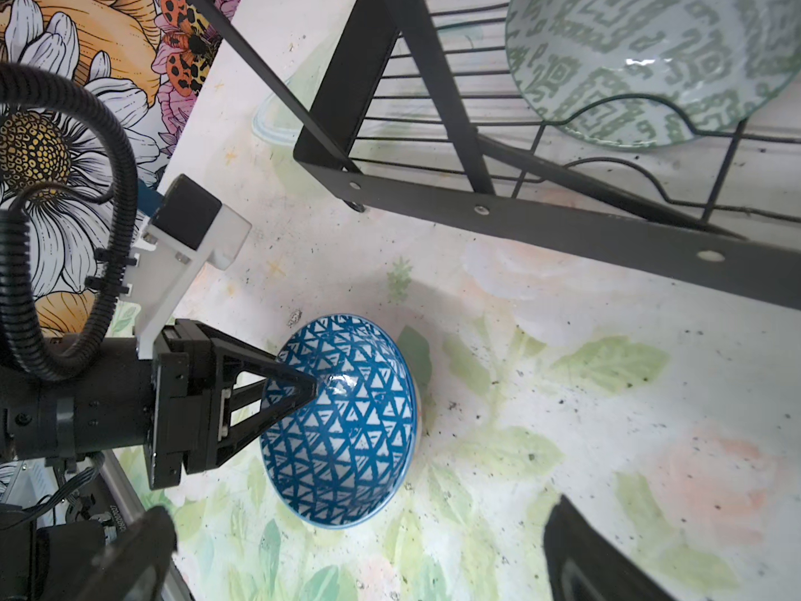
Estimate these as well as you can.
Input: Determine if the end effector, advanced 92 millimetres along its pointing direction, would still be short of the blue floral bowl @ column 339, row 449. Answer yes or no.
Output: Yes.
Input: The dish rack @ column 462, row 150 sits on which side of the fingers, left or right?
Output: I'd say right.
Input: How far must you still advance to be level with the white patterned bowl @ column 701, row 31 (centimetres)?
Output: Still 16.3 centimetres.
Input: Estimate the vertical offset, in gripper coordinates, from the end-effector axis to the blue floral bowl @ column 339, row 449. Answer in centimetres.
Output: Go 11.3 centimetres down.
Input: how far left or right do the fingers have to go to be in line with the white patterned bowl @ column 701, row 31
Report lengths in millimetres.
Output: Just about 174 millimetres to the right.
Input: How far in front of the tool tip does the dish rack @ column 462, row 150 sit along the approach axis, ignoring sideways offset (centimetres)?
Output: Approximately 11.8 centimetres.
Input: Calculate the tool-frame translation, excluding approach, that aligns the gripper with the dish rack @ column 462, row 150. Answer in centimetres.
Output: You'd move 5.0 centimetres to the right and 7.2 centimetres up.
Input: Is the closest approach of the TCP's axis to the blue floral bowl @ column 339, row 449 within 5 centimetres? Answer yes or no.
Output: No.
